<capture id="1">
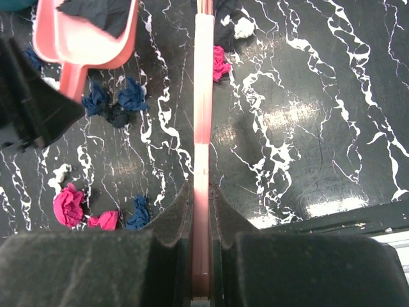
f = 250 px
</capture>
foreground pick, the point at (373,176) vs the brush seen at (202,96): the brush seen at (202,96)
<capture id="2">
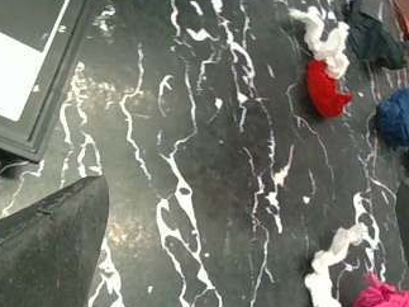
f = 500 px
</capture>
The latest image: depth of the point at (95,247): 14.7 cm
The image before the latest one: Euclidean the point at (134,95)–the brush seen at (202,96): 30.2 cm
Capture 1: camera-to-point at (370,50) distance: 31.7 cm
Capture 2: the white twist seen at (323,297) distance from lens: 31.3 cm
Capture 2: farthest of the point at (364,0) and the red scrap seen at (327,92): the point at (364,0)
